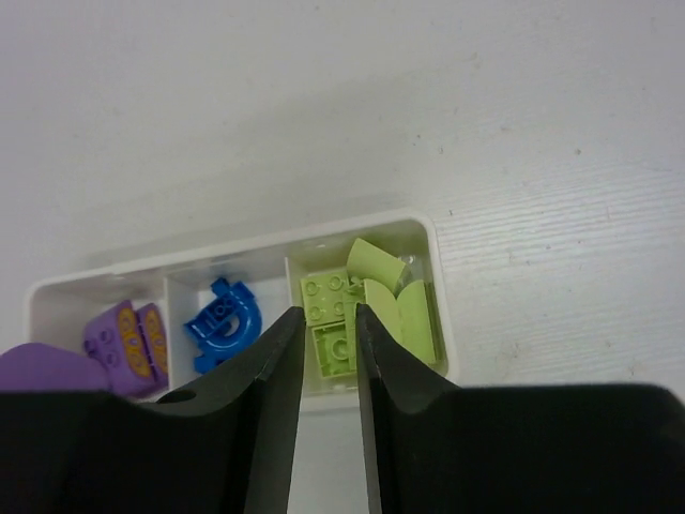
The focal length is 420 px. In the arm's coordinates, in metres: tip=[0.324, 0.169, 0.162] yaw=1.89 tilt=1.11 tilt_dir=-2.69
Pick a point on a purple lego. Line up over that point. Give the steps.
Purple lego: at (112, 337)
Spot straight below the gripper: (394, 332)
Gap right in the picture ≈ -0.184 m
Gap up in the picture ≈ -0.001 m
Picture right, in the arm's axes = (cos(yaw), sin(yaw)) = (cos(1.89), sin(1.89)) = (-0.314, 0.949)
Picture up, in the arm's axes = (-sin(yaw), cos(yaw)) = (-0.949, -0.314)
Move = gap right × picture right + gap up × picture up = -0.184 × (-0.314, 0.949) + (-0.001) × (-0.949, -0.314) = (0.059, -0.174) m
Goal = tip + move = (0.324, 0.169) + (0.059, -0.174) = (0.383, -0.005) m
Distance to move = √(0.059² + (-0.174)²) = 0.184 m
Lined up to begin with (within 0.02 m)? 0.184 ≥ 0.02, so no
